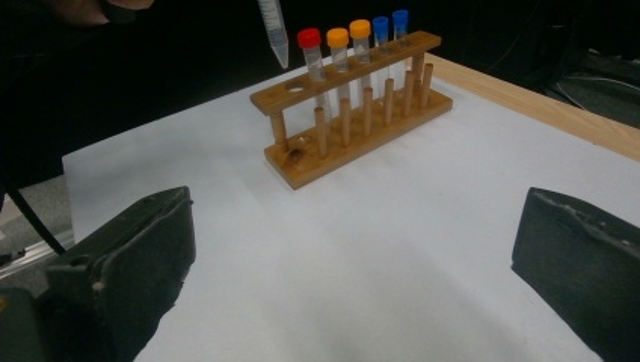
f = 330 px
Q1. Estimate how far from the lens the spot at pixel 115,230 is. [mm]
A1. 67mm.

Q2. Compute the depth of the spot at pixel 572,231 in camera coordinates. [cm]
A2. Approximately 6.8cm.

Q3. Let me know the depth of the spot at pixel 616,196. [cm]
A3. Roughly 29.9cm from the viewpoint.

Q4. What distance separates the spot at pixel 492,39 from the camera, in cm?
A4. It's about 137.1cm away.

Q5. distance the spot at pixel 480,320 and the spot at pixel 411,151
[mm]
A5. approx 194mm

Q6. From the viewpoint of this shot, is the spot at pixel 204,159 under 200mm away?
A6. no

